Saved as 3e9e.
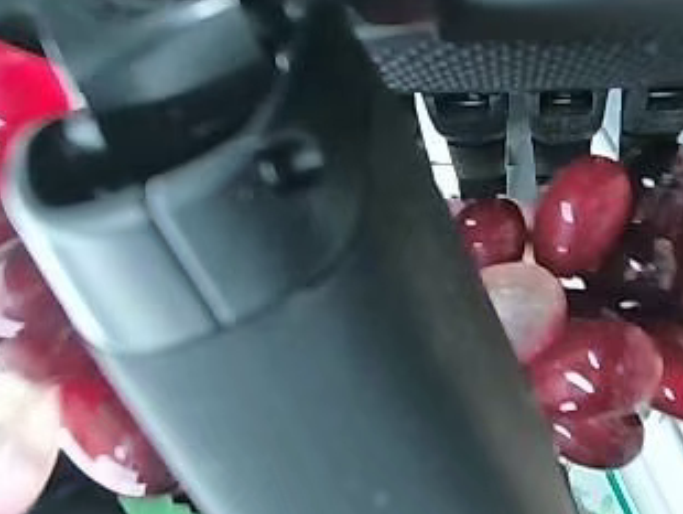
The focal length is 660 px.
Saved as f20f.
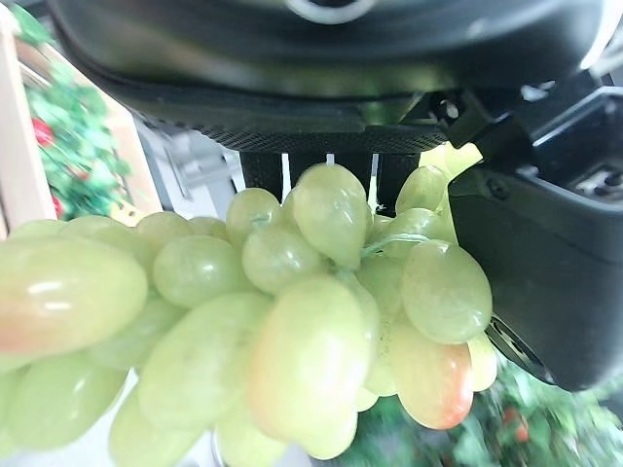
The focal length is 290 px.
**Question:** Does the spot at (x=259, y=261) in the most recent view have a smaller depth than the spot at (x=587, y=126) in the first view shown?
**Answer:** yes

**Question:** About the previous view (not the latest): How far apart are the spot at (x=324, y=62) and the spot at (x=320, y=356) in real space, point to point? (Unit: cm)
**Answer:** 2.5 cm

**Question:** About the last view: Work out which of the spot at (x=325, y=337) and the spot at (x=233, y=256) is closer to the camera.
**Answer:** the spot at (x=325, y=337)

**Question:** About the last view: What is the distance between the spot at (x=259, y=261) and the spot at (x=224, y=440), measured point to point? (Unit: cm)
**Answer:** 4.9 cm

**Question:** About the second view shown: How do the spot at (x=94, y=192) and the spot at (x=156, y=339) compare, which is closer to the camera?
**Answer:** the spot at (x=156, y=339)

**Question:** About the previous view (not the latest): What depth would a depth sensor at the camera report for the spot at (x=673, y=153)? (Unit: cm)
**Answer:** 12.5 cm

